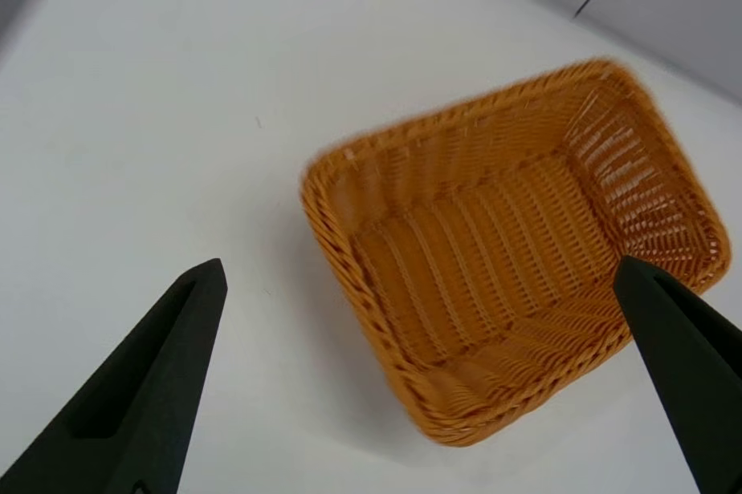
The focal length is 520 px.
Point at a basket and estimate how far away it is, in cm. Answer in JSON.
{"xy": [480, 207], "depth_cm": 43.1}
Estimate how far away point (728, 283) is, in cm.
49.0
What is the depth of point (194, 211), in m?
0.368
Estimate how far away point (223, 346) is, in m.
0.354
